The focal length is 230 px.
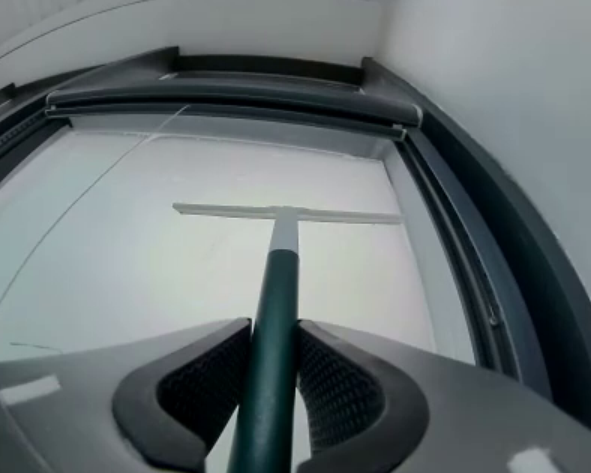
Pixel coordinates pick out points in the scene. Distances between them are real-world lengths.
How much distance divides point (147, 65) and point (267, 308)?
1041 millimetres

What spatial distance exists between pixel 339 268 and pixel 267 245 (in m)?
0.084

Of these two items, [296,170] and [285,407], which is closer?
[285,407]

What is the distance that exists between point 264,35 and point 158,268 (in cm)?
105.9

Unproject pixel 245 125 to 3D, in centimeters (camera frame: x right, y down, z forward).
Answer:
(-8.9, -20.0, 37.4)

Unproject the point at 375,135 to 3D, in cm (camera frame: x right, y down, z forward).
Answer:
(13.3, -16.2, 34.1)

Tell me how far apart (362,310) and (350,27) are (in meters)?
1.079

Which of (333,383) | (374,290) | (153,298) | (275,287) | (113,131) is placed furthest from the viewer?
(113,131)

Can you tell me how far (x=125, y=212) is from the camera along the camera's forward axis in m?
0.259

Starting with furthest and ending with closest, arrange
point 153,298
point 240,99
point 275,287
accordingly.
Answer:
point 240,99 > point 153,298 > point 275,287

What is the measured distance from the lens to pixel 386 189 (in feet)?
1.158

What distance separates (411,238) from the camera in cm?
27.8

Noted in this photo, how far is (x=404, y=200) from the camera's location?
1.023 ft

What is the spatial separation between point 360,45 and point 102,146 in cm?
102.4

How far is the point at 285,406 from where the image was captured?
84 mm

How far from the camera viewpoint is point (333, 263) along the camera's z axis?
0.251m

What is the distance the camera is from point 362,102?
1.068 feet

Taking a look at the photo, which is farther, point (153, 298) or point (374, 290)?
point (374, 290)

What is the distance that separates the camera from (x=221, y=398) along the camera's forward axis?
3.15 inches

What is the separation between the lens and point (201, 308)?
19.9 centimetres

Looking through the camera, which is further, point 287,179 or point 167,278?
point 287,179

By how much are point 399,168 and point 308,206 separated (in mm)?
164

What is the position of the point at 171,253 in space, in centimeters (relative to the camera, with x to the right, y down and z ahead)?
(-13.7, 2.0, 23.2)
